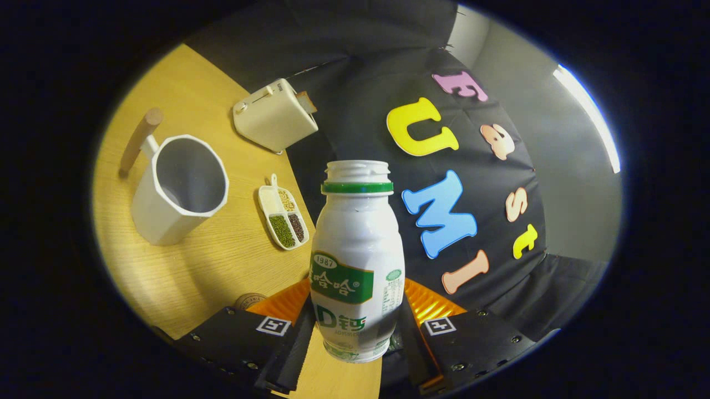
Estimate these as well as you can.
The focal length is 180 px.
Q: Can you see whether the wooden bench at (x=211, y=266) or the cream toaster at (x=275, y=115) is farther from the camera?
A: The cream toaster
Q: Which one's further back, the white plastic bottle at (x=356, y=260) or the small white divided dish at (x=282, y=219)?
A: The small white divided dish
Q: What is the true 3D distance from the surface at (x=397, y=90) to the small white divided dish at (x=282, y=219)?
A: 89.9 centimetres
